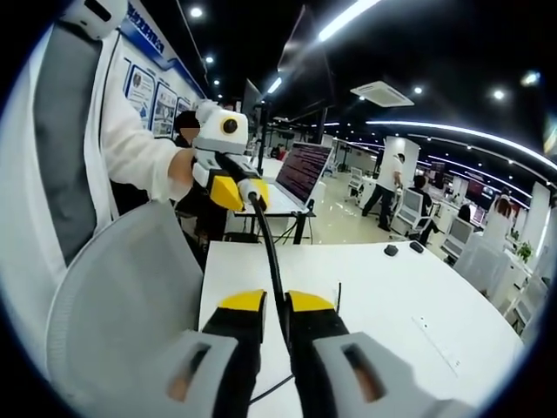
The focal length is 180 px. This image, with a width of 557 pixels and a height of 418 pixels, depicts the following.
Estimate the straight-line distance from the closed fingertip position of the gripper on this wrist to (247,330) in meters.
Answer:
0.060

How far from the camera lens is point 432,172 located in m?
2.541

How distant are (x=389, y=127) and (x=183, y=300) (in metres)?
6.101

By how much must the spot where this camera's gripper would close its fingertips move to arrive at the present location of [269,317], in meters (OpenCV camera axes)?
(-0.025, 0.186, 0.248)

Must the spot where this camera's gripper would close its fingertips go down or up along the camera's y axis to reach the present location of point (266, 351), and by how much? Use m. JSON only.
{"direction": "down", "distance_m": 0.217}

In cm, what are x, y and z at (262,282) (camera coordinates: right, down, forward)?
(-4.5, 20.2, 48.6)

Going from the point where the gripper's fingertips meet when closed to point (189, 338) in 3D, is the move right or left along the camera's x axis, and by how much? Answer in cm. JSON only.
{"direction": "left", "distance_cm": 4.1}

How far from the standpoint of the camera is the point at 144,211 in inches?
11.69

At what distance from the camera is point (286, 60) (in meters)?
0.616

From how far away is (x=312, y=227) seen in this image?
277.3cm

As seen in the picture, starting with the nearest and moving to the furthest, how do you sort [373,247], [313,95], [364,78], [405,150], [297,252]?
[313,95]
[297,252]
[373,247]
[364,78]
[405,150]

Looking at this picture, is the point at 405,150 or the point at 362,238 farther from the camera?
the point at 405,150

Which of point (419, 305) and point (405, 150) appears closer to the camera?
point (419, 305)

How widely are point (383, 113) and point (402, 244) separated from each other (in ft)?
14.455

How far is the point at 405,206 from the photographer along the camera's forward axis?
7.766 feet

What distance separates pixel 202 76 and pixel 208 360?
4234 mm

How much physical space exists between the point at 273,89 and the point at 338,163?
117.81 inches

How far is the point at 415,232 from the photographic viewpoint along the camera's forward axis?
2520 mm

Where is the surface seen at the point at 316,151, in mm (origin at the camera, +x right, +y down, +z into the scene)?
(145, -224, 667)

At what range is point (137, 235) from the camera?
26.8 cm

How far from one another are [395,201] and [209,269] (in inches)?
144.82

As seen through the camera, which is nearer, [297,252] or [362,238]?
[297,252]

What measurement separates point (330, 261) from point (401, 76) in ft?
9.813

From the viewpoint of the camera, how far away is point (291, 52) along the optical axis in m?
0.539

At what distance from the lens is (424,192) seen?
79.27 inches

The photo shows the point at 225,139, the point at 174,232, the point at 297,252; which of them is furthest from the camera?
the point at 297,252

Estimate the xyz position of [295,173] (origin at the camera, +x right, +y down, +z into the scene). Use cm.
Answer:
(7.2, -15.4, 76.0)
